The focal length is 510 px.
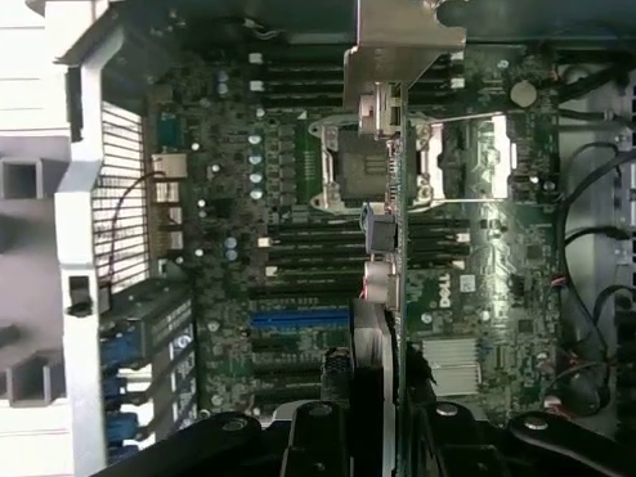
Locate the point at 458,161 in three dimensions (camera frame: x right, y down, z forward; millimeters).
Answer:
(109, -60, 382)

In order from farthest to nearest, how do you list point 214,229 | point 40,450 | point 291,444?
point 40,450 → point 214,229 → point 291,444

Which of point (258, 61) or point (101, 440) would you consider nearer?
point (101, 440)

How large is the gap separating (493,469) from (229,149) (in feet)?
1.10

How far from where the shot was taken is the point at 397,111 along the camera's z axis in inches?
5.62

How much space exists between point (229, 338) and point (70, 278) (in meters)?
0.17

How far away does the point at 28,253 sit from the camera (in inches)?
16.25

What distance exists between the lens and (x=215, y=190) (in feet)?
1.28

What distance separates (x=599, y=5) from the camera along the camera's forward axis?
0.30 metres

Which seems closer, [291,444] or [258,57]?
[291,444]

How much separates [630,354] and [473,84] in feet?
0.73

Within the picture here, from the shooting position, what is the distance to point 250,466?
0.10m

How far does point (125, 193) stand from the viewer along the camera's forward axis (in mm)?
315

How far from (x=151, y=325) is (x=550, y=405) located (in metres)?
0.30

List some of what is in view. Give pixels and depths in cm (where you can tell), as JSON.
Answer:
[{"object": "socket", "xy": [344, 162], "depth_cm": 38.3}, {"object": "gpu", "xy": [395, 242]}, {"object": "pale bracket", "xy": [395, 34]}]

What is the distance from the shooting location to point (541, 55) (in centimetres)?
37.3

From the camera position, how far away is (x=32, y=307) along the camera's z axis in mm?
416

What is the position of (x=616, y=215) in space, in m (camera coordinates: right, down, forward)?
(0.241, -0.019, 0.391)
